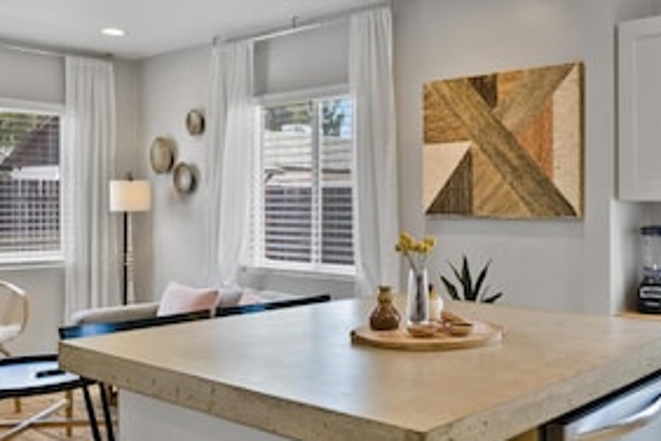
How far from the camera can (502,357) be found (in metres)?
1.66

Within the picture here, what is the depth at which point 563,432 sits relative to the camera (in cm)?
146

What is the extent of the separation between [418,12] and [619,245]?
1.97 m

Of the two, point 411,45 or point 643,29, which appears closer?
point 643,29

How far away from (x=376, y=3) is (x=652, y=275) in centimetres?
252

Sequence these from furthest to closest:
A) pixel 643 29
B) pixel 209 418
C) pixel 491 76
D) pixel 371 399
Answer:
1. pixel 491 76
2. pixel 643 29
3. pixel 209 418
4. pixel 371 399

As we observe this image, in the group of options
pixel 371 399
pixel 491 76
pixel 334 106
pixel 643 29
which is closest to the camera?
pixel 371 399

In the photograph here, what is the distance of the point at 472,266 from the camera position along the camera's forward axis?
13.5 feet

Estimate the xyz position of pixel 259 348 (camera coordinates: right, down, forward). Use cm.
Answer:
(-16, 31, 185)

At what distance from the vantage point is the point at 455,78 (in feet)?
13.5

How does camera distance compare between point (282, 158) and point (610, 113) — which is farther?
point (282, 158)

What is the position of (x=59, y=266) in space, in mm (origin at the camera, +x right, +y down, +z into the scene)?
(-2154, 368, 6678)

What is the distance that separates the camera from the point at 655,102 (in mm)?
3106

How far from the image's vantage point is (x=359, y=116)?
4.69m

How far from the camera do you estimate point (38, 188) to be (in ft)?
22.0

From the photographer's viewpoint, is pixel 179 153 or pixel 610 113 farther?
pixel 179 153

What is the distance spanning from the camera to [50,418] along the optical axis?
492cm

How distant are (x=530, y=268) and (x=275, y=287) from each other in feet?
7.70

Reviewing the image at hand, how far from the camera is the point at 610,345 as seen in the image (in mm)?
1740

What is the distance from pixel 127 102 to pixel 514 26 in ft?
13.8

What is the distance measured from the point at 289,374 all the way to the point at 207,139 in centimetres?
481

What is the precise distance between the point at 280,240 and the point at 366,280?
1207 millimetres

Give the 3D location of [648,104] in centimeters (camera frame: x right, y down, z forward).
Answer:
(147, -54, 313)
